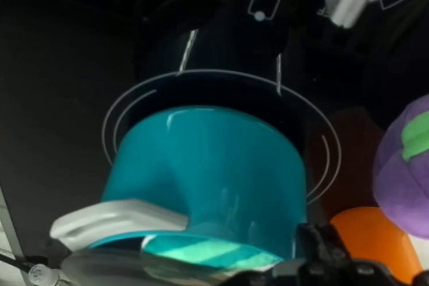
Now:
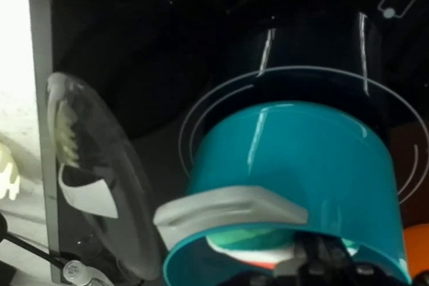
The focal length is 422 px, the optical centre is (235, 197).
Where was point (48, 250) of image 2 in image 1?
[13, 255]
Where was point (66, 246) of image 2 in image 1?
[32, 250]
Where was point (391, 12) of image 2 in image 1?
[261, 15]
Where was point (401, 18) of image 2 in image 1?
[272, 20]
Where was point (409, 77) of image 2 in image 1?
[297, 73]
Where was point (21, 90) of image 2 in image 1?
out of view
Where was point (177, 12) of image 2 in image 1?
[67, 27]
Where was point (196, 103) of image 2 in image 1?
[110, 110]
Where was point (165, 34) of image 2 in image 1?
[62, 48]
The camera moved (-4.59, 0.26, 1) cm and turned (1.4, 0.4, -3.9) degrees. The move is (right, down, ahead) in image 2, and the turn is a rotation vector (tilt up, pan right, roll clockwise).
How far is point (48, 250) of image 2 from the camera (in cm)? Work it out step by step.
In image 1: (13, 255)
Lens distortion: small
Corrected for the turn = (13, 255) rotated by (-1.4, -0.4, 3.9) degrees = (5, 250)
Shift in x = 5 - 48 = -43 px
Pixels from centre = 5 - 235 = -230 px
Depth = (focal length * move right - pixels from centre * move ahead) / shift = (422 * (-4.59) - (-230) * 1) / (-43) = (-1936.98 - (-230)) / (-43) = -1706.98 / (-43) = 39.7 cm
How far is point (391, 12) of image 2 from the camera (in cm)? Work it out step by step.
In image 1: (261, 15)
Lens distortion: small
Corrected for the turn = (261, 15) rotated by (-1.4, -0.4, 3.9) degrees = (270, 29)
Shift in x = 270 - 391 = -121 px
Pixels from centre = 270 - 235 = 35 px
Depth = (focal length * move right - pixels from centre * move ahead) / shift = (422 * (-4.59) - 35 * 1) / (-121) = (-1936.98 - 35) / (-121) = -1971.98 / (-121) = 16.3 cm
